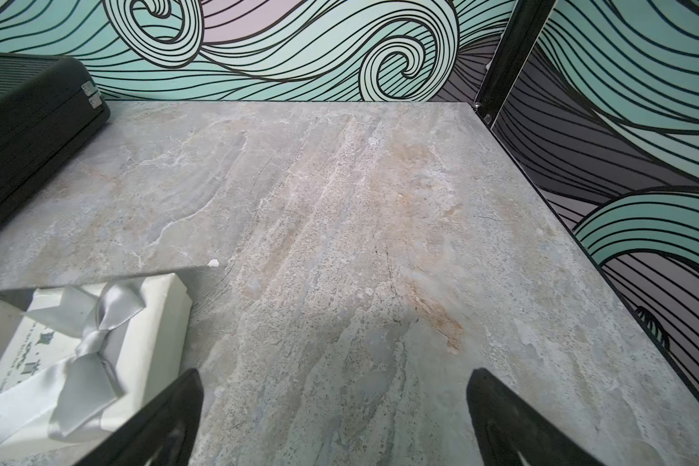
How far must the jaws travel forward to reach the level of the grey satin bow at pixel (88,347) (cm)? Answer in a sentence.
The fingertips would draw even with the grey satin bow at pixel (88,347) after a forward move of 3.2 centimeters.

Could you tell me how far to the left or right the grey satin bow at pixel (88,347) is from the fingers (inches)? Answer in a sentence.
I need to move sideways to line up with the grey satin bow at pixel (88,347), and the move is 4.8 inches to the left.

